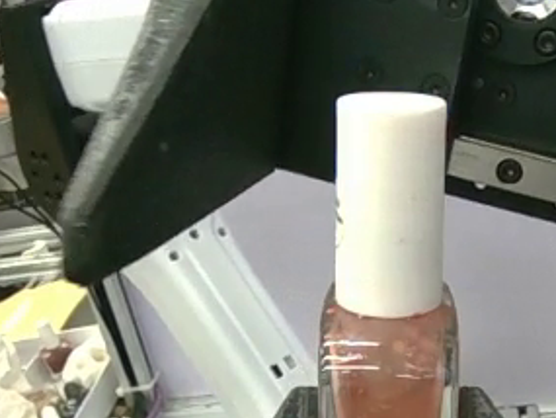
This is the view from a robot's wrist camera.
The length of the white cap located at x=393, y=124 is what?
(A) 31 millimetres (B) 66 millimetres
(A)

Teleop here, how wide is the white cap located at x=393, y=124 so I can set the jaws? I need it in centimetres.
1.5 centimetres

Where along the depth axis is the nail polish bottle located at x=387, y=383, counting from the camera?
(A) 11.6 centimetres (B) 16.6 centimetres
(A)

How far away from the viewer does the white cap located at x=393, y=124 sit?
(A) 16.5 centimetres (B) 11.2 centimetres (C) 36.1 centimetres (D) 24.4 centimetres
(B)

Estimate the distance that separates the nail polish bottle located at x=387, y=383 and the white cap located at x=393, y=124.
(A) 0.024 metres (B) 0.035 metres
(B)

